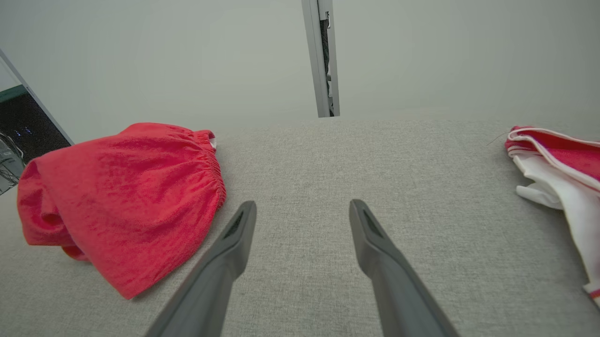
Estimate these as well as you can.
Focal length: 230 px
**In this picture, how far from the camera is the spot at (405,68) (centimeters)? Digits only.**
58.2

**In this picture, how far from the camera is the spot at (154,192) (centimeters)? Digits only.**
20.0

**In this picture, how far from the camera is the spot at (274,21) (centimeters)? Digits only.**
56.3

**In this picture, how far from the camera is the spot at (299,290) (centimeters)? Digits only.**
15.8

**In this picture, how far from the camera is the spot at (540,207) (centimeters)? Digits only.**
18.1

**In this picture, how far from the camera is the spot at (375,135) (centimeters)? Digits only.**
31.4

